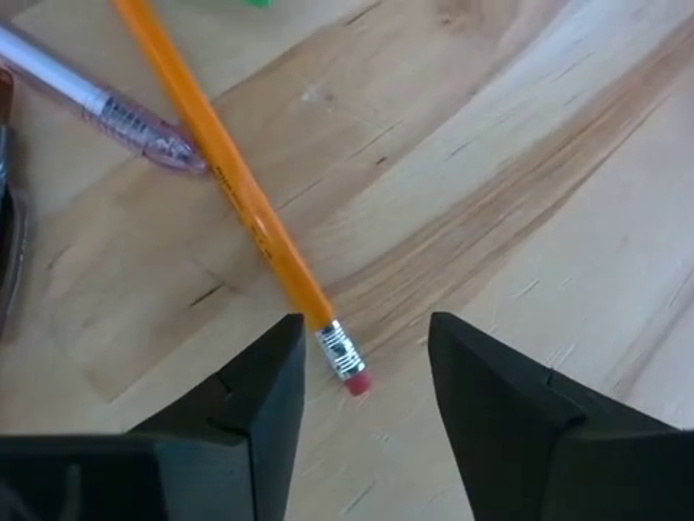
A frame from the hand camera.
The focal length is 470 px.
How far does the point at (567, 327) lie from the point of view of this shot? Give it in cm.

14.1cm.

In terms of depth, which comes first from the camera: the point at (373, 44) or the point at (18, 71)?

The point at (18, 71).

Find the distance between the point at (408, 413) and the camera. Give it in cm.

12.2cm.

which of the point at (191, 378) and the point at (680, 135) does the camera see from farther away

The point at (680, 135).

